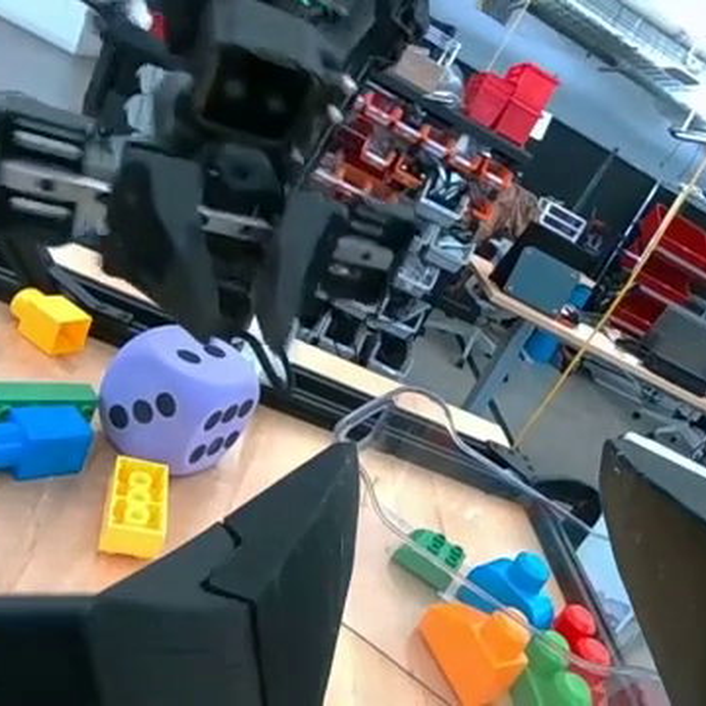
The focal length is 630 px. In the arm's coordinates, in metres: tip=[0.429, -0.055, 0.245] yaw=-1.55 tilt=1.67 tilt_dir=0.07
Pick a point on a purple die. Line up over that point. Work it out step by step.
Purple die: at (181, 389)
Spot straight below the gripper: below the picture
Offset right in the picture ≈ -0.110 m
Offset up in the picture ≈ 0.292 m
Picture right, in the arm's axes = (cos(yaw), sin(yaw)) = (cos(-1.55), sin(-1.55)) = (0.021, -1.000)
Picture up, in the arm's axes = (-sin(yaw), cos(yaw)) = (1.000, 0.021)
Move = offset right × picture right + offset up × picture up = -0.110 × (0.021, -1.000) + 0.292 × (1.000, 0.021) = (0.290, 0.116) m
Goal = tip + move = (0.429, -0.055) + (0.290, 0.116) = (0.719, 0.061) m
Length of the move = √(0.290² + 0.116²) = 0.312 m
Lined up before moving (within 0.02 m)? 0.312 ≥ 0.02, so no
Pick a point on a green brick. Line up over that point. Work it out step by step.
Green brick: at (6, 395)
Spot straight below the gripper: below the picture
Offset right in the picture ≈ -0.198 m
Offset up in the picture ≈ 0.262 m
Picture right, in the arm's axes = (cos(yaw), sin(yaw)) = (cos(-1.55), sin(-1.55)) = (0.021, -1.000)
Picture up, in the arm's axes = (-sin(yaw), cos(yaw)) = (1.000, 0.021)
Move = offset right × picture right + offset up × picture up = -0.198 × (0.021, -1.000) + 0.262 × (1.000, 0.021) = (0.258, 0.204) m
Goal = tip + move = (0.429, -0.055) + (0.258, 0.204) = (0.687, 0.149) m
Length of the move = √(0.258² + 0.204²) = 0.329 m
Lined up before moving (within 0.02 m)? 0.329 ≥ 0.02, so no
